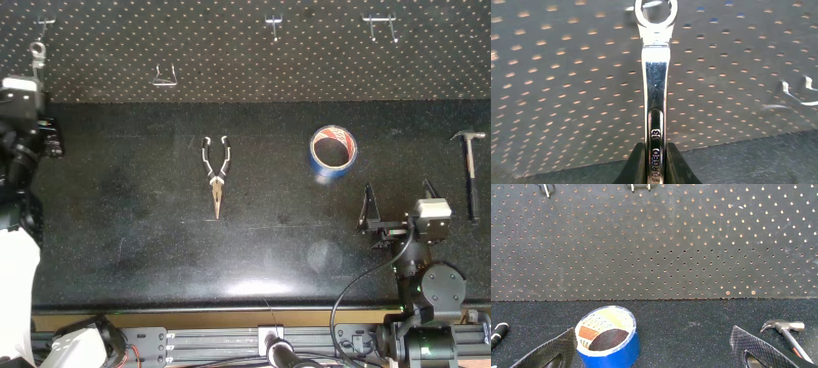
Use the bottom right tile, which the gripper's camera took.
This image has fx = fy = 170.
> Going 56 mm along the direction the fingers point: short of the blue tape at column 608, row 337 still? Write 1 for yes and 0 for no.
1
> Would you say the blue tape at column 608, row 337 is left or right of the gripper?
left
